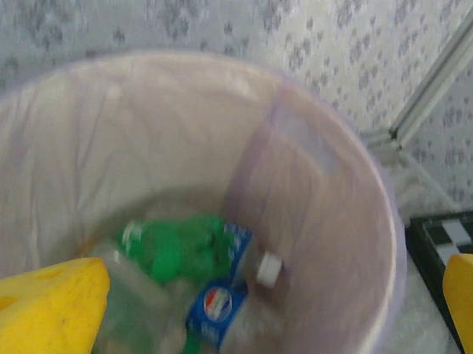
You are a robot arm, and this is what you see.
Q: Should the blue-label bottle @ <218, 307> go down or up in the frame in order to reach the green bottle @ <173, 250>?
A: up
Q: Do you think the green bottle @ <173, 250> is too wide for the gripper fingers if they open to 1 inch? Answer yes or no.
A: yes
